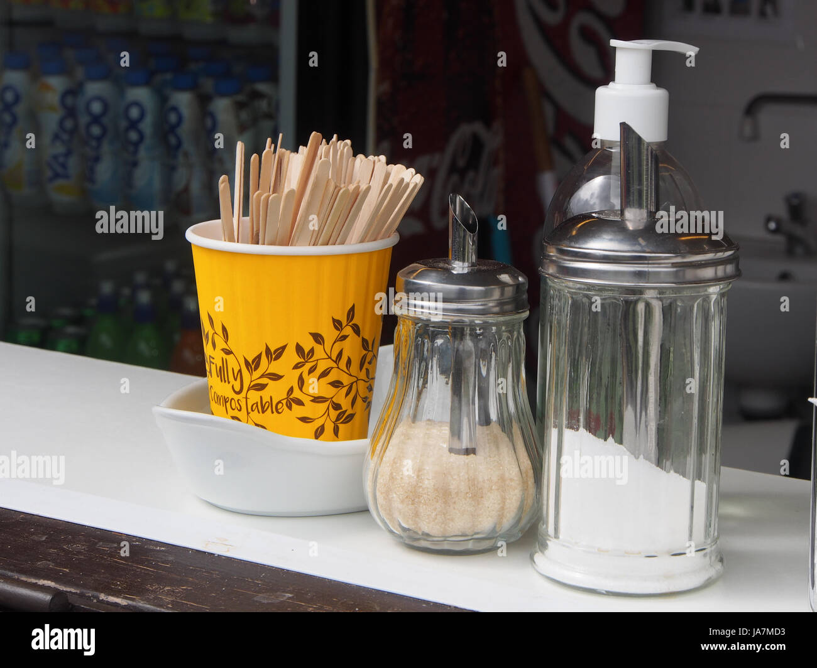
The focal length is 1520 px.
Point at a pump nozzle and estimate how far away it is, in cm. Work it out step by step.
Pixel: (636, 91)
Endpoints: (615, 140), (654, 39)
Span in pixels = √((654 - 615)² + (140 - 39)²) = 108 px
Real span ≈ 4.3 cm
Depth = focal length · real span / span in pixels = 1520 · 4.3 / 108 = 60.5 cm
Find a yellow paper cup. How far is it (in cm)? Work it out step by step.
Pixel: (291, 331)
Endpoints: (220, 220), (349, 439)
Span in pixels = √((349 - 220)² + (439 - 220)²) = 254 px
Real span ≈ 10.7 cm
Depth = focal length · real span / span in pixels = 1520 · 10.7 / 254 = 64.0 cm
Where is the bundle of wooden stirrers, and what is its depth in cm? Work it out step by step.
Pixel: (316, 196)
Endpoints: (220, 201), (419, 188)
Span in pixels = √((419 - 220)² + (201 - 188)²) = 199 px
Real span ≈ 8.3 cm
Depth = focal length · real span / span in pixels = 1520 · 8.3 / 199 = 63.4 cm
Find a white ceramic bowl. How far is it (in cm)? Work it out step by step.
Pixel: (266, 456)
Endpoints: (168, 447), (362, 468)
Span in pixels = √((362 - 168)² + (468 - 447)²) = 195 px
Real span ≈ 8.1 cm
Depth = focal length · real span / span in pixels = 1520 · 8.1 / 195 = 63.1 cm
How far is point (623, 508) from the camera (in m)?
0.566
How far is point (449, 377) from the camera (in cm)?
59.3
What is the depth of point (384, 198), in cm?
63.0
